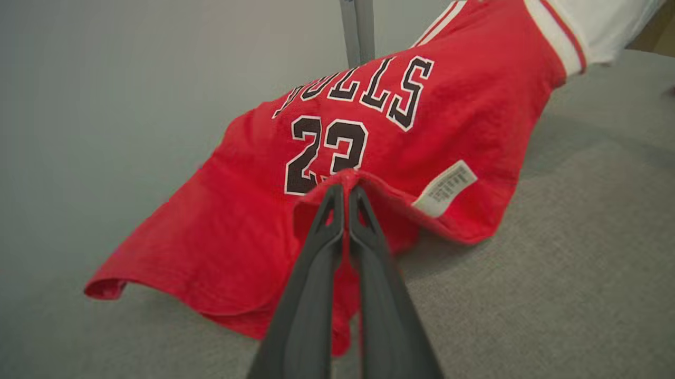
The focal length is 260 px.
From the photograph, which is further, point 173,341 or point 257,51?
point 257,51

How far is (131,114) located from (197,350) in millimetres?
333

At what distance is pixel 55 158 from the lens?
1.026ft

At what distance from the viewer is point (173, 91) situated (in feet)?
1.189

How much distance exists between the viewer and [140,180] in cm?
39.4

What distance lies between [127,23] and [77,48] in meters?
0.062

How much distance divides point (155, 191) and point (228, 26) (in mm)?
285

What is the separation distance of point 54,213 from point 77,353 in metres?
0.281

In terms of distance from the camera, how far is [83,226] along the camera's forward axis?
1.224ft

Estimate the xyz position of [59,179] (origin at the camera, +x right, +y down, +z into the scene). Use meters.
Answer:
(-0.373, -0.003, 0.326)

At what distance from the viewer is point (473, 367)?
10.8 cm

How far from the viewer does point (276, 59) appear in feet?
1.405

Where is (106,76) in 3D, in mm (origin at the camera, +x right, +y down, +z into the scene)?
(-287, -132, 307)

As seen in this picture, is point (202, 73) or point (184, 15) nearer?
point (184, 15)

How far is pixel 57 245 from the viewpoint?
36.2 cm

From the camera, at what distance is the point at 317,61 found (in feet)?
1.481

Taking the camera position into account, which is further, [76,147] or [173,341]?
[76,147]

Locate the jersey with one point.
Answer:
[422,121]
